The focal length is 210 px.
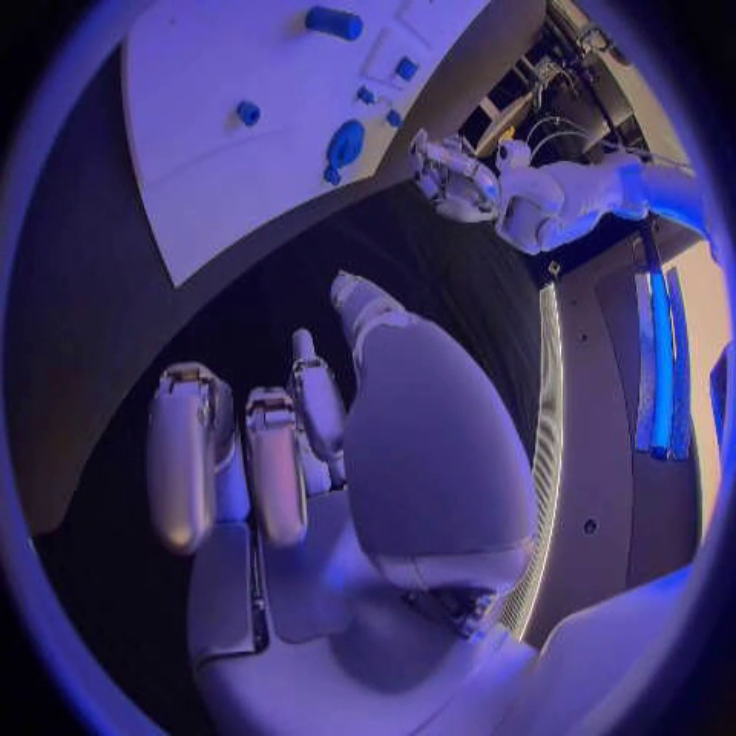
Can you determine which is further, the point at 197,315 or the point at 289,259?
the point at 289,259

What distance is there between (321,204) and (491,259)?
1.516 m

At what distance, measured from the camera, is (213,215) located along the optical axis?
0.483 ft

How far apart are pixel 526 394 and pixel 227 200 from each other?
168.1 cm

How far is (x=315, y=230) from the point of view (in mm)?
376

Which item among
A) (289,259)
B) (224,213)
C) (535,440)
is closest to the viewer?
(224,213)

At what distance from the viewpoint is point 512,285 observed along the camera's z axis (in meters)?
1.451

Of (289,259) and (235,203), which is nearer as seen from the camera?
(235,203)

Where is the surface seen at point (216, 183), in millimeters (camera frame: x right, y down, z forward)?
(-124, -127, 124)

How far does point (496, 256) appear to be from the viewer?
1401 millimetres

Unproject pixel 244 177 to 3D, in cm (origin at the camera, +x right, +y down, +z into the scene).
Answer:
(-11.1, -14.5, 14.6)

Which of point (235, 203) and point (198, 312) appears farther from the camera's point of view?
point (198, 312)

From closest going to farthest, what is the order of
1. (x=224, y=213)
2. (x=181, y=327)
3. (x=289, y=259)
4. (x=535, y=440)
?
(x=224, y=213) → (x=181, y=327) → (x=289, y=259) → (x=535, y=440)

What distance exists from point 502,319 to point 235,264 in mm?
1463

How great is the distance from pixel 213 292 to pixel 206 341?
57 mm

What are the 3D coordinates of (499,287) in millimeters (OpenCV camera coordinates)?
(997, -469, 1273)

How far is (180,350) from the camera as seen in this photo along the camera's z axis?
0.220 meters

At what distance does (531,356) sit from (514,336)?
32.6 centimetres

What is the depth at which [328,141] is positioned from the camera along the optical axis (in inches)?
7.67

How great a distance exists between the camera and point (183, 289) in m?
0.181

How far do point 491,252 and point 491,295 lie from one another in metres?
0.455

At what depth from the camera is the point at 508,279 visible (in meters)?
1.427

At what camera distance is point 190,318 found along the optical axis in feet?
0.738
